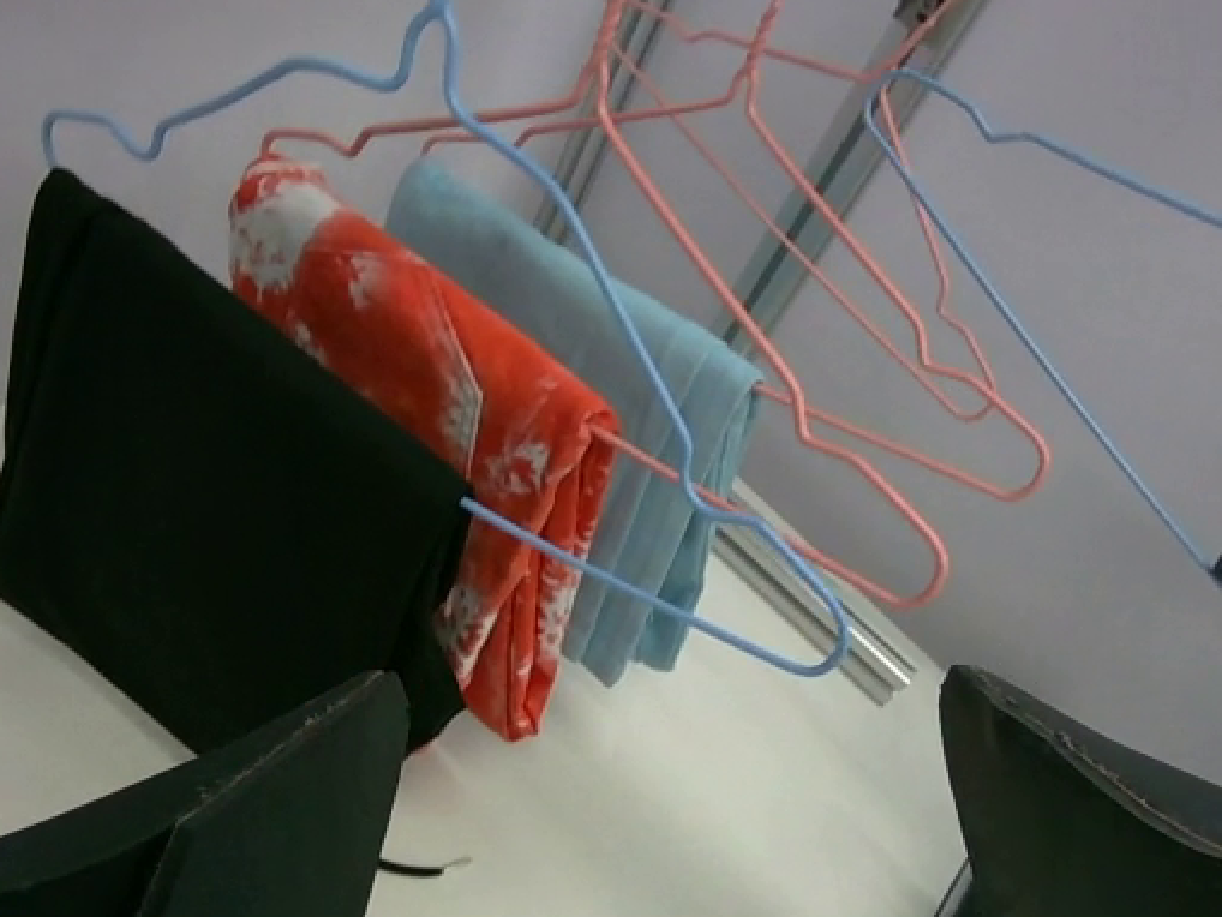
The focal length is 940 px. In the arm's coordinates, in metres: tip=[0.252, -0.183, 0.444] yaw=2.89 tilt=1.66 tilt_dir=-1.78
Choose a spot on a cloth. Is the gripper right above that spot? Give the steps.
Cloth: at (392, 327)
Where the gripper would land: below the image
Offset right in the image ≈ -0.077 m
Offset up in the image ≈ 0.290 m
Image right, in the arm's axes = (cos(yaw), sin(yaw)) = (cos(2.89), sin(2.89)) = (-0.969, 0.249)
Image up, in the arm's axes = (-sin(yaw), cos(yaw)) = (-0.249, -0.969)
Move = offset right × image right + offset up × image up = -0.077 × (-0.969, 0.249) + 0.290 × (-0.249, -0.969) = (0.002, -0.300) m
New position = tip + move = (0.252, -0.183) + (0.002, -0.300) = (0.254, -0.483) m
Distance to move = √(0.002² + (-0.300)²) = 0.300 m
Lined up (within 0.02 m)? 0.300 ≥ 0.02, so no
